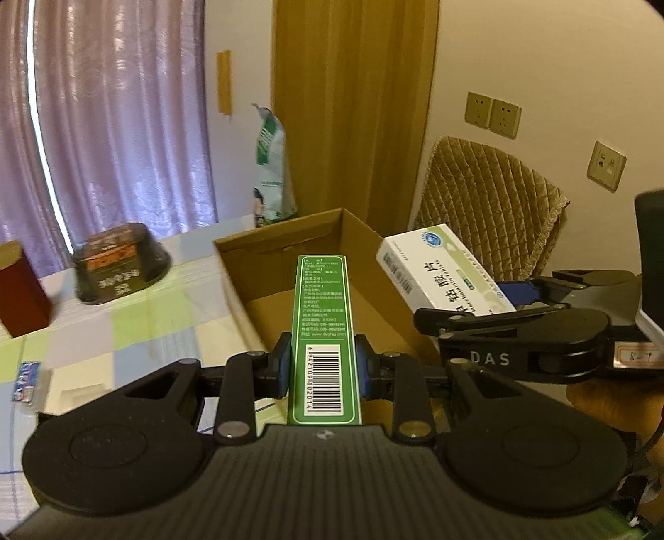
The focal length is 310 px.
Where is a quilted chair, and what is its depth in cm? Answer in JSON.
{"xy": [494, 216], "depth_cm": 68.7}
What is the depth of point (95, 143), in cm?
101.0
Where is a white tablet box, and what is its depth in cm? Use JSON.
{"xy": [440, 270], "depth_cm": 22.1}
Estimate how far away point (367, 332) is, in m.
0.451
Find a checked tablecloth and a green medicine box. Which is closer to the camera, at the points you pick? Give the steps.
Checked tablecloth: at (137, 324), depth ≈ 42.8 cm
Green medicine box: at (321, 308), depth ≈ 15.4 cm
Comparison: 15.4 < 42.8
Closer: green medicine box
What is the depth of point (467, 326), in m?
0.148
